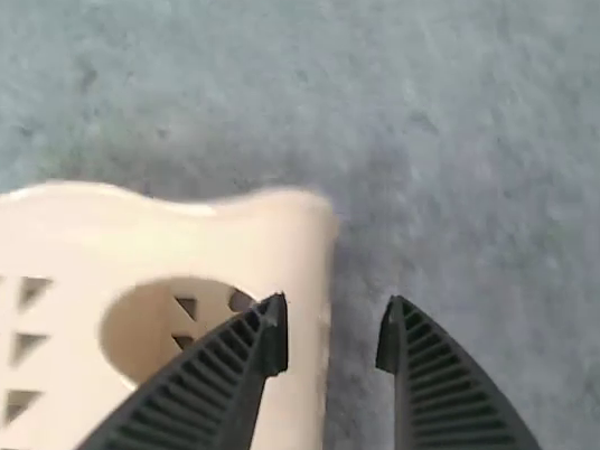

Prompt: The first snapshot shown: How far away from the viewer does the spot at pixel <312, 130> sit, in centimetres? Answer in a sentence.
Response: Along the camera's viewing axis, the spot at pixel <312, 130> is 22.8 centimetres out.

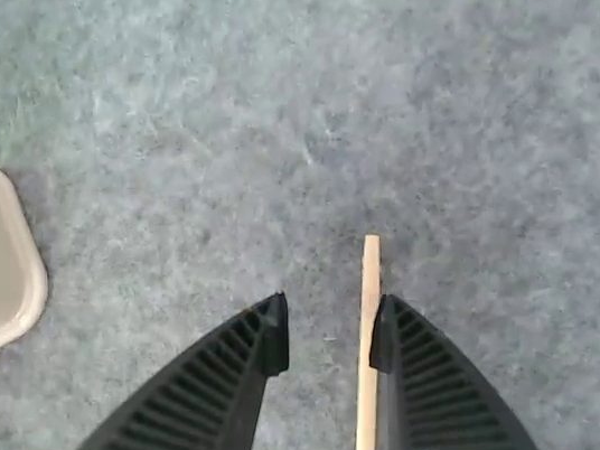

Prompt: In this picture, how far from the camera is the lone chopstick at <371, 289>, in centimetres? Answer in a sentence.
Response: Seen from the camera, the lone chopstick at <371, 289> lies at a depth of 16.5 centimetres.

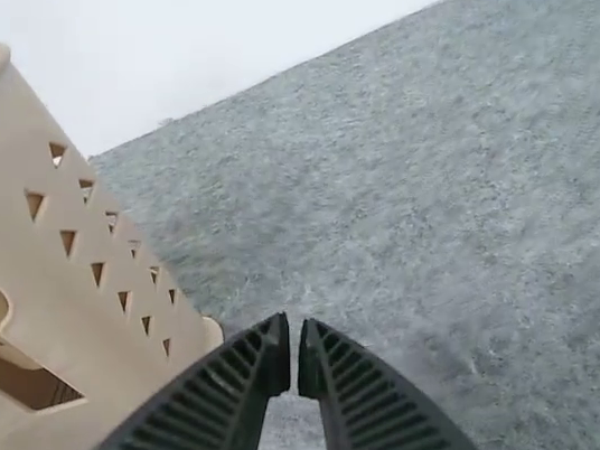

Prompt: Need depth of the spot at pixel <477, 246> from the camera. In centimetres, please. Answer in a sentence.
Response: The depth of the spot at pixel <477, 246> is 22.6 centimetres.

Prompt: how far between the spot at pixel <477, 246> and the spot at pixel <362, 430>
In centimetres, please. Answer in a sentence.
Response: The Euclidean distance from the spot at pixel <477, 246> to the spot at pixel <362, 430> measures 15.6 centimetres.

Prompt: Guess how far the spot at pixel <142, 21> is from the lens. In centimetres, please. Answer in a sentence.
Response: The spot at pixel <142, 21> has a depth from the camera of 40.0 centimetres.

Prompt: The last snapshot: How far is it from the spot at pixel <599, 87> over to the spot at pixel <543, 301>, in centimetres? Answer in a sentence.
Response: Measured point to point, the spot at pixel <599, 87> and the spot at pixel <543, 301> are 13.0 centimetres apart.

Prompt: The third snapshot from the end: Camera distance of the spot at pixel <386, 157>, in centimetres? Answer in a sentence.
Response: By my estimate, the spot at pixel <386, 157> is 22.2 centimetres from the camera.

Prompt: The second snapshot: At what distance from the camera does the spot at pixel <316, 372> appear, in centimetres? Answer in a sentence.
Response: Measured from the camera, the spot at pixel <316, 372> is 16.7 centimetres away.

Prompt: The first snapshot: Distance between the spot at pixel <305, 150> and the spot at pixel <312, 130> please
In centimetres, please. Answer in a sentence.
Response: The Euclidean distance from the spot at pixel <305, 150> to the spot at pixel <312, 130> measures 1.0 centimetres.

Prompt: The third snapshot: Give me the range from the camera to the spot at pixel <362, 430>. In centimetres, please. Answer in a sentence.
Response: The camera is separated from the spot at pixel <362, 430> by 8.9 centimetres.

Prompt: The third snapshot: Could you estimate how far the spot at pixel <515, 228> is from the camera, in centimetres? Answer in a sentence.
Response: Along the camera's viewing axis, the spot at pixel <515, 228> is 22.5 centimetres out.

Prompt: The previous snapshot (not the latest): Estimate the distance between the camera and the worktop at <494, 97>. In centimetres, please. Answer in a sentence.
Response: The distance between the camera and the worktop at <494, 97> comes out to 16.0 centimetres.

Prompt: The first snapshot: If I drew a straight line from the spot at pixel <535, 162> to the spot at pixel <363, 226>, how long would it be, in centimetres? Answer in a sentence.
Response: Taking depth into account, the spot at pixel <535, 162> and the spot at pixel <363, 226> are 7.7 centimetres apart.

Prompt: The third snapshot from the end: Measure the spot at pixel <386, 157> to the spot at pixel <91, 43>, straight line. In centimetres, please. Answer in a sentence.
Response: The real-world distance between the spot at pixel <386, 157> and the spot at pixel <91, 43> is approximately 15.5 centimetres.

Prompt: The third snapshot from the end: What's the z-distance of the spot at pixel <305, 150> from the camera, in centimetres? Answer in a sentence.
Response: Along the camera's viewing axis, the spot at pixel <305, 150> is 22.7 centimetres out.

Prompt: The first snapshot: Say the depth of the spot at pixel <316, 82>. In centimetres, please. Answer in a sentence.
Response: The spot at pixel <316, 82> appears at a camera distance of 23.3 centimetres.

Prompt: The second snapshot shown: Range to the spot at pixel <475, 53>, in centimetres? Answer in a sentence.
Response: The distance between the lens and the spot at pixel <475, 53> is 16.2 centimetres.

